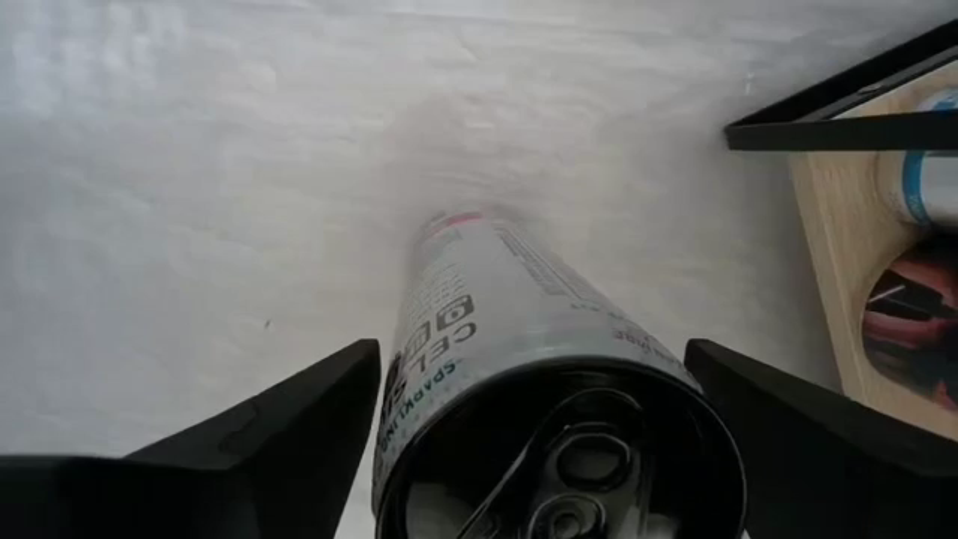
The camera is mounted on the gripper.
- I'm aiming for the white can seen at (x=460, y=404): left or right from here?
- Left
